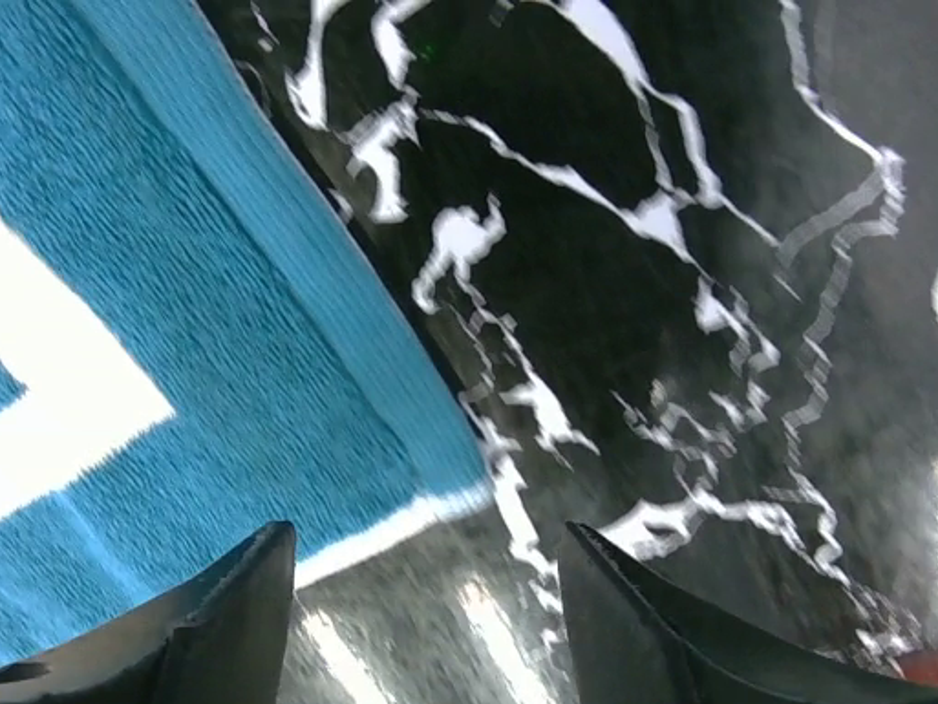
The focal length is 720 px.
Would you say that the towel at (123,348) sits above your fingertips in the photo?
Yes.

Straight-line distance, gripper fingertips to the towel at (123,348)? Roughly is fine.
Estimated at 74 mm.

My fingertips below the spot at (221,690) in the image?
No.

